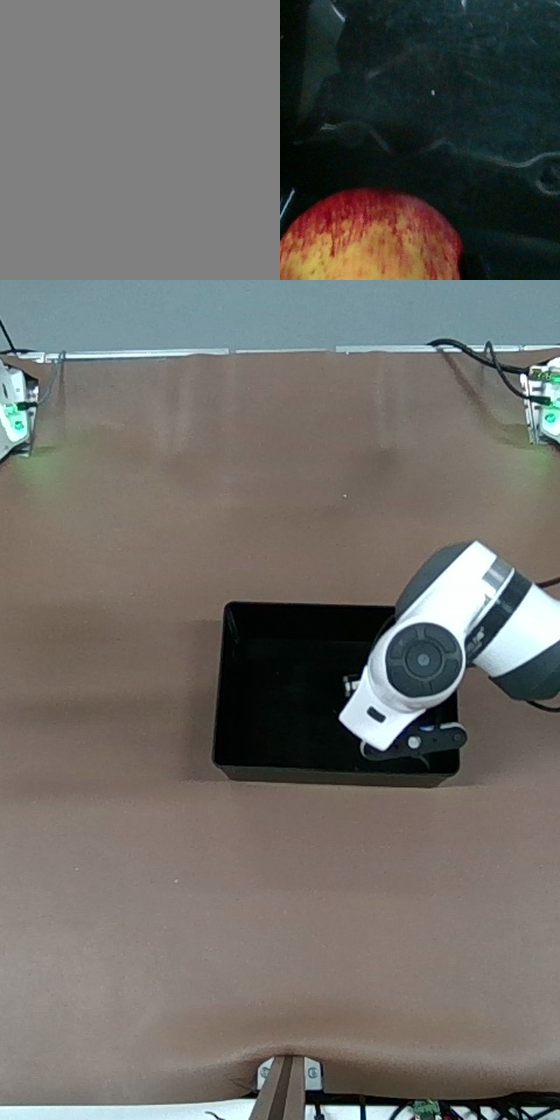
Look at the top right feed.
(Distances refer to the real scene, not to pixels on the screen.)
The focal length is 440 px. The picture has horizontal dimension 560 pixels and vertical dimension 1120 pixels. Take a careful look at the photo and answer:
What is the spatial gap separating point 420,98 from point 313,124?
2.10 inches

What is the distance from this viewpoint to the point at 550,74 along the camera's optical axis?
18.9 cm

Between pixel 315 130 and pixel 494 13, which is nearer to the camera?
pixel 494 13

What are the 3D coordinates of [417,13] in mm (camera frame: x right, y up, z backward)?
(-1, 53, -179)

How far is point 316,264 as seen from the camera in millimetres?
127

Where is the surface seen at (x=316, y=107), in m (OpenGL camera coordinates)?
(-0.049, 0.016, -0.201)

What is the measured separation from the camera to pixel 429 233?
143mm

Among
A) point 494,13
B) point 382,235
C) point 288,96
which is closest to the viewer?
point 382,235

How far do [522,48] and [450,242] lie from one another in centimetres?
8.8

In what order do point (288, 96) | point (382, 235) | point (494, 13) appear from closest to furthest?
1. point (382, 235)
2. point (494, 13)
3. point (288, 96)

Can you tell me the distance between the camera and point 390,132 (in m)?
0.21

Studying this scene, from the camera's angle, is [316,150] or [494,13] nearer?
[494,13]

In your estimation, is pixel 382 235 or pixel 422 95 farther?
pixel 422 95

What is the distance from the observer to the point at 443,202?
8.79 inches

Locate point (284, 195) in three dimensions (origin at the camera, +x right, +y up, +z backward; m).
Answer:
(-0.071, -0.029, -0.225)

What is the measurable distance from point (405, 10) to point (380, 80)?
0.03 m

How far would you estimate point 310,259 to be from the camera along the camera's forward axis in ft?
0.42

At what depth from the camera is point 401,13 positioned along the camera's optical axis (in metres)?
0.18

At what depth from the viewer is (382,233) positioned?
137 millimetres

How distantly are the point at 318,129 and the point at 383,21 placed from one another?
0.06m

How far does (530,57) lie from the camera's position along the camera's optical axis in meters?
0.19

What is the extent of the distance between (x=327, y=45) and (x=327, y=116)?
1.37 inches

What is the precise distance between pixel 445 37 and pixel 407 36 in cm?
1.6
